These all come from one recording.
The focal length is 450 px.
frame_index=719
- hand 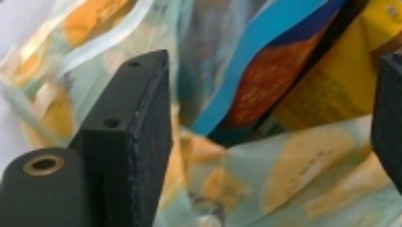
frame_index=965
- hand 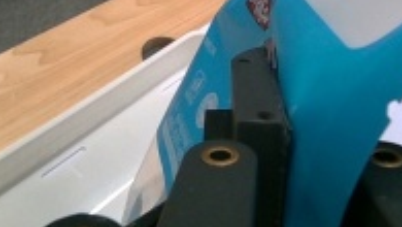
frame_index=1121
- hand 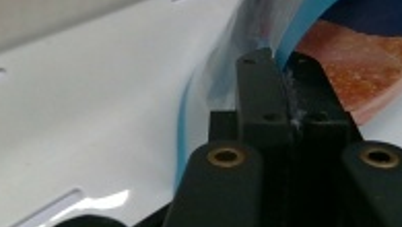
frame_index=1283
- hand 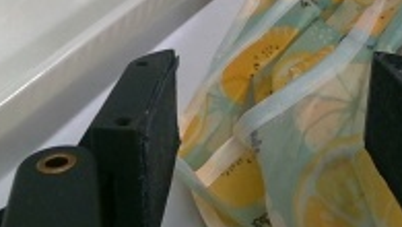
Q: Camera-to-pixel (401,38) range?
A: About 14.0cm.
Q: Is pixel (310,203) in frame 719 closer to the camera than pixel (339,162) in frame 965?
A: No.
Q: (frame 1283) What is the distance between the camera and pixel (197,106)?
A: About 19.0cm.
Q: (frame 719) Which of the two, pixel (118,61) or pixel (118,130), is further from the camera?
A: Pixel (118,61).
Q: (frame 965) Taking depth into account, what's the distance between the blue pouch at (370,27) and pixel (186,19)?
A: About 39.2cm.
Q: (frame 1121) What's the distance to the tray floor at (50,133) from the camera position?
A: About 17.1cm.
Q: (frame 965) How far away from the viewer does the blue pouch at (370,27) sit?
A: About 7.8cm.
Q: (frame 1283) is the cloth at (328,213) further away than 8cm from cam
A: Yes.
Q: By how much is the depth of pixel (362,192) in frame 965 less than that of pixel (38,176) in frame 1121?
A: 9.4cm.
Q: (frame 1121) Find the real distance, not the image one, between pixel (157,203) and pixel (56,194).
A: About 3.6cm.
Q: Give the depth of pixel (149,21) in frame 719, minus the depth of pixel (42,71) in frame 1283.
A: 5.3cm.
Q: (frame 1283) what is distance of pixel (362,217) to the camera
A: About 12.0cm.
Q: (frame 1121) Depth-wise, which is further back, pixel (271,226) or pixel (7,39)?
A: Pixel (7,39).
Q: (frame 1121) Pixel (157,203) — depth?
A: About 17.3cm.
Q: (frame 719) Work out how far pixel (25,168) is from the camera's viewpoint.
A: About 7.3cm.
